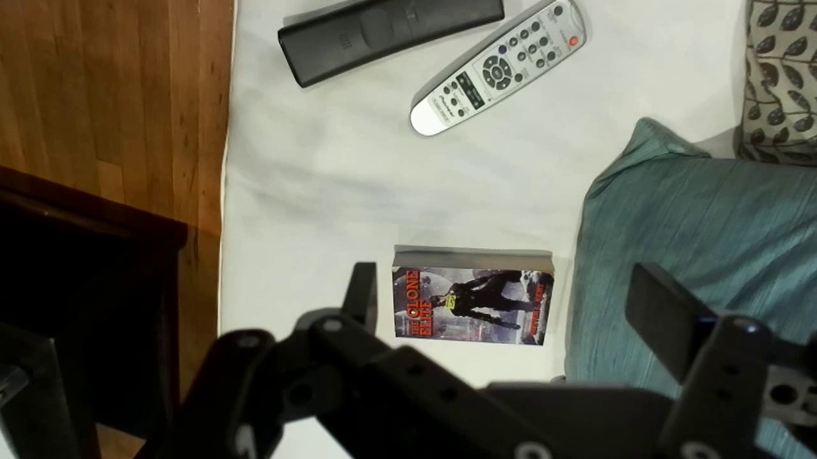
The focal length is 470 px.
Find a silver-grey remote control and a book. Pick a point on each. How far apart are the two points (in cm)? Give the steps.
Silver-grey remote control: at (543, 36), depth ≈ 40.3 cm
Book: at (472, 294), depth ≈ 50.9 cm
Gap in the image plane ≈ 24.2 cm
Depth gap = 50.9 - 40.3 = 10.6 cm
Straight-line distance = √(gap in the image plane² + depth gap²) = √(24.2² + 10.6²) = 26.4 cm
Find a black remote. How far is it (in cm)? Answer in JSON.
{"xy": [353, 36], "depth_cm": 40.6}
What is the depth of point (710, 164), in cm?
41.4
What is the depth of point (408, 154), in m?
0.474
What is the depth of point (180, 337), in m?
1.502
